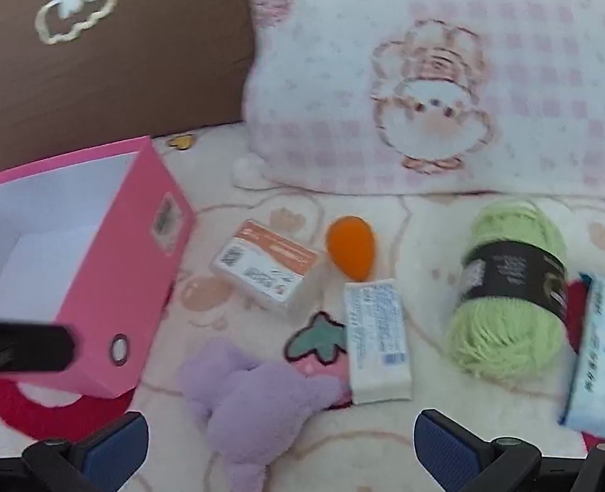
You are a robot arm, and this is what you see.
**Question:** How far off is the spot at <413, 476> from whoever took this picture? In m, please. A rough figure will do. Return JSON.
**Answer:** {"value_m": 0.25}

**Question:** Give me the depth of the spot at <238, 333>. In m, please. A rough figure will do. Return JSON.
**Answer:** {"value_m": 0.36}

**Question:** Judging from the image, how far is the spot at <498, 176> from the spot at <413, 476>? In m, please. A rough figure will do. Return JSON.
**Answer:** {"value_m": 0.26}

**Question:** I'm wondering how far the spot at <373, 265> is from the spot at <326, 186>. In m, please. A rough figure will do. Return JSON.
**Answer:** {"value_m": 0.10}

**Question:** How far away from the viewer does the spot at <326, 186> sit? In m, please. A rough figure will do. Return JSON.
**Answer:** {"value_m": 0.42}

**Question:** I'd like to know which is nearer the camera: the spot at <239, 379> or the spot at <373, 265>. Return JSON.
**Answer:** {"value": "spot at <239, 379>"}

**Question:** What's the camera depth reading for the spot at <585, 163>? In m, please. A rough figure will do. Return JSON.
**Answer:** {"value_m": 0.34}

